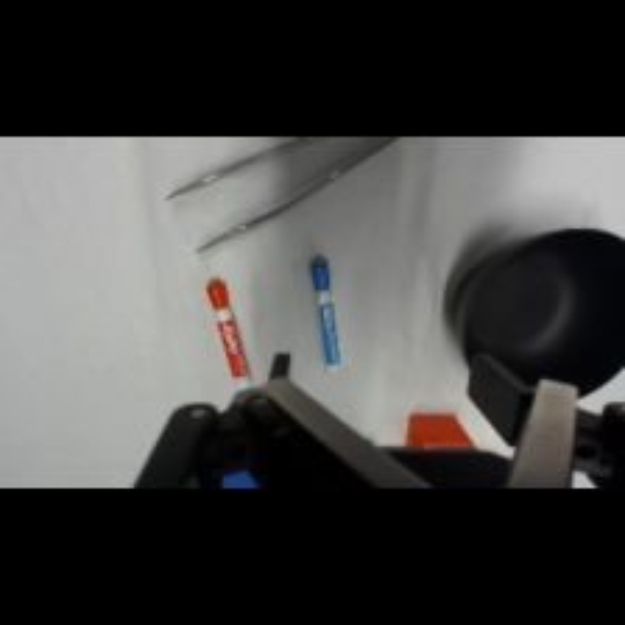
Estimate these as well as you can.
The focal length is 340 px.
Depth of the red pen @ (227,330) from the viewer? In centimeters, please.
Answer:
Roughly 35.7 centimetres.
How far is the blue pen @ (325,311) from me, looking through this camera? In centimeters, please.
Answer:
Roughly 35.1 centimetres.
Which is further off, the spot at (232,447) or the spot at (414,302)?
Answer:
The spot at (414,302).
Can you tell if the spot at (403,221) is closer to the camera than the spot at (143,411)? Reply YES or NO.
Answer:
YES.
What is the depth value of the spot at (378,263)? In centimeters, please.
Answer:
Roughly 35.2 centimetres.
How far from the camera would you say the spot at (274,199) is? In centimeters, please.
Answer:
Roughly 32.5 centimetres.
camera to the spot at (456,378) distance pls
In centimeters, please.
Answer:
Roughly 40.5 centimetres.
